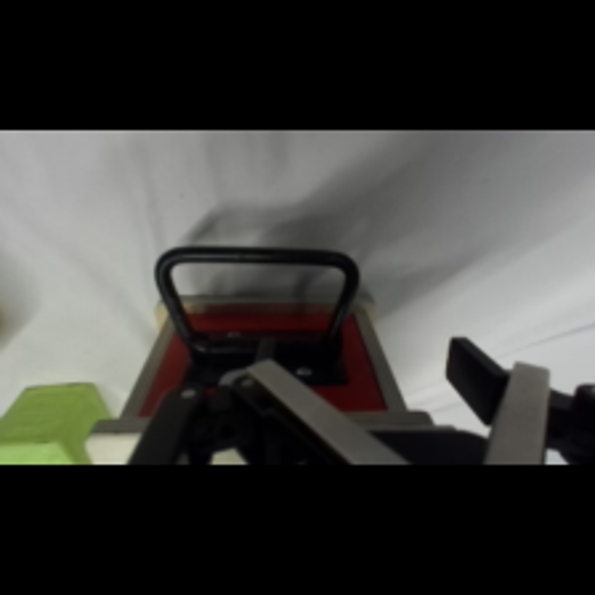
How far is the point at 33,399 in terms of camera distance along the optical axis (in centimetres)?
24.8

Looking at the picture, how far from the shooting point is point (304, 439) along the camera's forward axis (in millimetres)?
84

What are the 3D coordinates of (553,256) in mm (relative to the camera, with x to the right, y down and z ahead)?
(176, -31, 222)

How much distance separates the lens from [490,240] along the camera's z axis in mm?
212

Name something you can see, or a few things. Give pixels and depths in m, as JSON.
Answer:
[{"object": "drawer", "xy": [365, 389], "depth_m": 0.164}]

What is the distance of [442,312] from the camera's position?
241 mm

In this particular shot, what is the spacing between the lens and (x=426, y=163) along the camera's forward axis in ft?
0.60

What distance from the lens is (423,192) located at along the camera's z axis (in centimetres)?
19.3

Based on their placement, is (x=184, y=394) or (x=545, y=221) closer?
(x=184, y=394)

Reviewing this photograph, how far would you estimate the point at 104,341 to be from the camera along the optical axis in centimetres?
23.8

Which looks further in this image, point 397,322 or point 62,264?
point 397,322

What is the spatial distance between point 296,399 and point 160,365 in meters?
0.11

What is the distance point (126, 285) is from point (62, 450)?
0.12m

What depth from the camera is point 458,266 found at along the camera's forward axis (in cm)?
22.2

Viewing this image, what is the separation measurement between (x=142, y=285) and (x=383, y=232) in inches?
6.42

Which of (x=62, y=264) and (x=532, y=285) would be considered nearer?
(x=62, y=264)

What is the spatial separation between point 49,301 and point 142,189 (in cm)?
10.8

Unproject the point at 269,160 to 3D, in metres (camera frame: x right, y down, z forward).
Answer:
(-0.016, -0.078, 0.178)
